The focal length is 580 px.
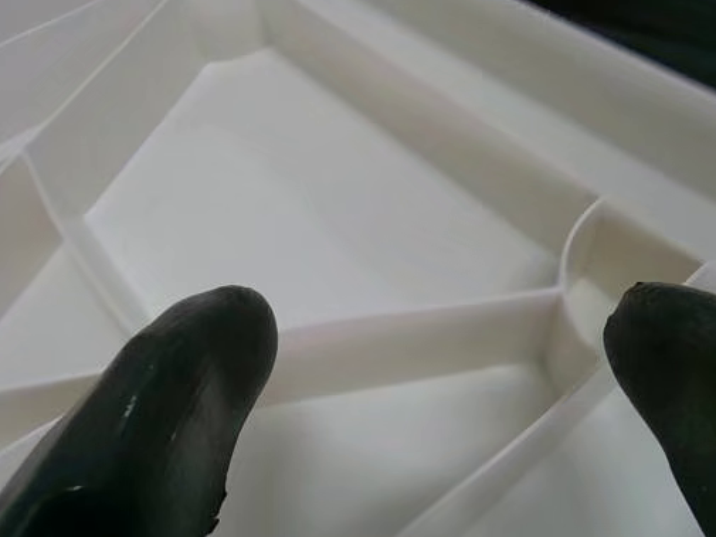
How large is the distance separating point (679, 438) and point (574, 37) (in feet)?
0.470

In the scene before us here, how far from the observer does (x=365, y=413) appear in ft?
0.456

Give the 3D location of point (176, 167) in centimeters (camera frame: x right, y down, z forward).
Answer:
(-6.2, -3.4, 20.1)

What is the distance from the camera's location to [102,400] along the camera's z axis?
2.53 inches

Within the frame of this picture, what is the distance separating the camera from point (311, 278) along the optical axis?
0.168 meters

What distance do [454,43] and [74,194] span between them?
0.143m

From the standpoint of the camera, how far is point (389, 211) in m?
0.179

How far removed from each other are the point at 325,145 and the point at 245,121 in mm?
32

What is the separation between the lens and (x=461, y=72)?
211 mm

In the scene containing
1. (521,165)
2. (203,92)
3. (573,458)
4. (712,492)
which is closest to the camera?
(712,492)

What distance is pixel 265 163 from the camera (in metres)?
0.199

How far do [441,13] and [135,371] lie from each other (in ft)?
0.628

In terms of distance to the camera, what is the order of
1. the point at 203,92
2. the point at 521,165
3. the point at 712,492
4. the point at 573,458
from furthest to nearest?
the point at 203,92 → the point at 521,165 → the point at 573,458 → the point at 712,492

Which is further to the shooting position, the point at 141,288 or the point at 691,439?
the point at 141,288

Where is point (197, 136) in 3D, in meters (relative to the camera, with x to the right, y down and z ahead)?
(-0.057, -0.047, 0.209)

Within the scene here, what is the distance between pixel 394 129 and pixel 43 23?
0.469 ft

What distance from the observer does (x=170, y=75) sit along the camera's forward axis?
0.218 m

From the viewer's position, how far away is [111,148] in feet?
0.661

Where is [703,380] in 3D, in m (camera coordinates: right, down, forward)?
(0.045, 0.015, 0.071)

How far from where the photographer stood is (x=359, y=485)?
128 millimetres

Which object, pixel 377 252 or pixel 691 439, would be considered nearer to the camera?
pixel 691 439

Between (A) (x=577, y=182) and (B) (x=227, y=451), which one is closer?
(B) (x=227, y=451)

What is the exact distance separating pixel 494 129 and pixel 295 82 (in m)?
0.092
